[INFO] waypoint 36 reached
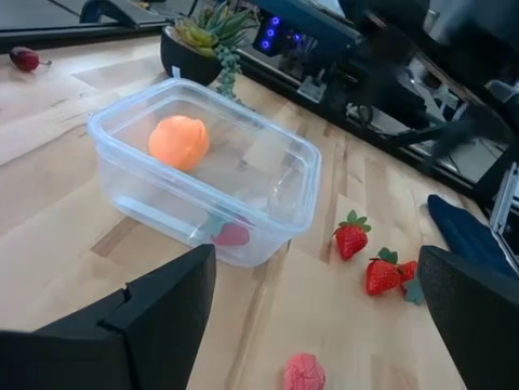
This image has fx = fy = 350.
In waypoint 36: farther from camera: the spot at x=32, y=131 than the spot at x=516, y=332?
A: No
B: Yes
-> B
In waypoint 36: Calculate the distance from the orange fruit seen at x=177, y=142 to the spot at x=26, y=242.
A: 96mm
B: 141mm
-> B
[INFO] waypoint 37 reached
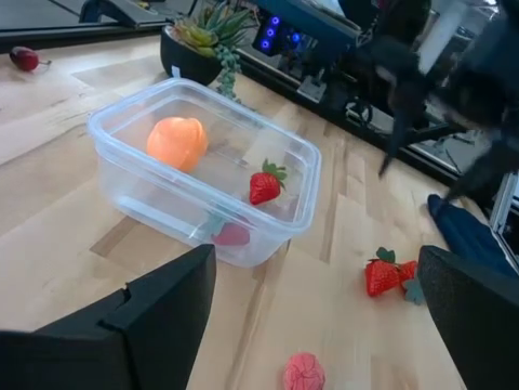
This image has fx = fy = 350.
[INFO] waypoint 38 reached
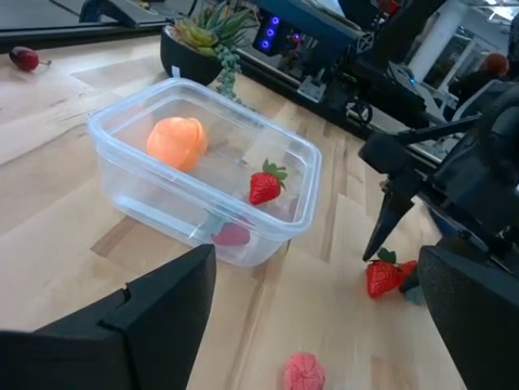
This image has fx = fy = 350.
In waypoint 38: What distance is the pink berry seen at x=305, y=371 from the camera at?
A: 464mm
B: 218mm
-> B
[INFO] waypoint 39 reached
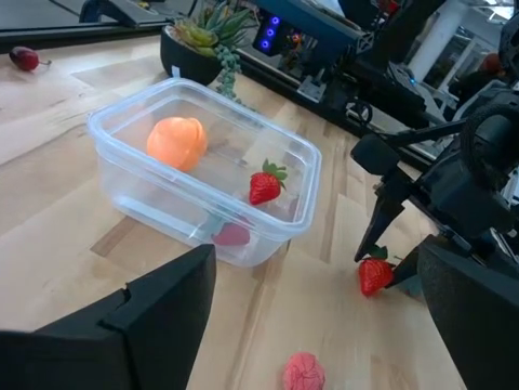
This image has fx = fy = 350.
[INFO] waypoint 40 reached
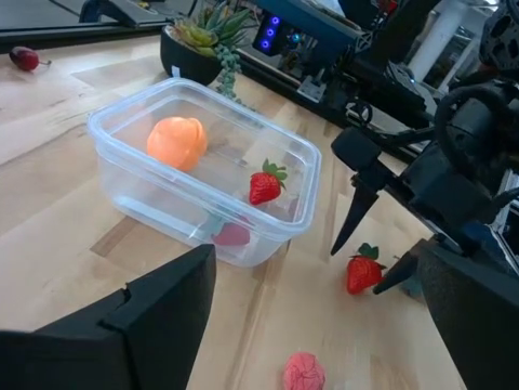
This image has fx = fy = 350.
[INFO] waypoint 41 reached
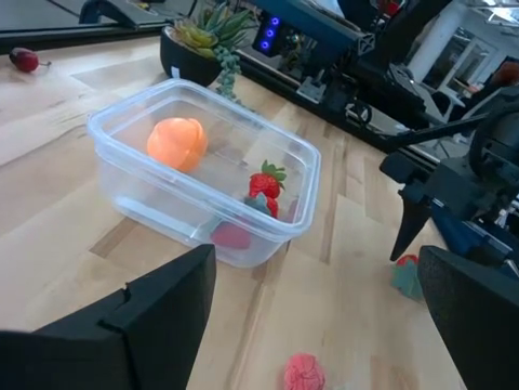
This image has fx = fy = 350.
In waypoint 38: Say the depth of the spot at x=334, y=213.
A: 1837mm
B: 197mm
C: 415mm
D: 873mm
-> C
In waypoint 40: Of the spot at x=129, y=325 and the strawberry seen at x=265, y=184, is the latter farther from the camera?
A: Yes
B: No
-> A
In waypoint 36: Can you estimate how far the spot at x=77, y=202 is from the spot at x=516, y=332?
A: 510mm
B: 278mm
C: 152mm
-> B
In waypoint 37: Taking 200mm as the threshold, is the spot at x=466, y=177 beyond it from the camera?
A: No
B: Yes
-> B
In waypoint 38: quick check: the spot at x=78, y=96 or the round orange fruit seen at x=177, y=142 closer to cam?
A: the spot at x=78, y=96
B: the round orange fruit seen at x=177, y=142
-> B
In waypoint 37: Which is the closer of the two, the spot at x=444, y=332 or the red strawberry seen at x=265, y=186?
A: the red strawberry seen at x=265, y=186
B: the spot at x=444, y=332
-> B
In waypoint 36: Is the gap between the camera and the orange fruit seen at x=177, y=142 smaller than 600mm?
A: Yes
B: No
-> A
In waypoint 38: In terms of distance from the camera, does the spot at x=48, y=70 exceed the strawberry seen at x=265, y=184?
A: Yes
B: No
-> A
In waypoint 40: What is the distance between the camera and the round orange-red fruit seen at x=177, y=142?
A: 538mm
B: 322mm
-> B
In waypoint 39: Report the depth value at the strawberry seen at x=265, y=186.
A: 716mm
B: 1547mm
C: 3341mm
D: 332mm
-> D
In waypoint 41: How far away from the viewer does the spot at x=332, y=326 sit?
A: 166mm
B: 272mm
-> B
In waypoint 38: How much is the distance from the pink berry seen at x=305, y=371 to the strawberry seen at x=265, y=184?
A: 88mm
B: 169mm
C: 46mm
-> B
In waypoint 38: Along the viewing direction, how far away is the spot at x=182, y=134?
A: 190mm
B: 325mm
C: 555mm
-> B
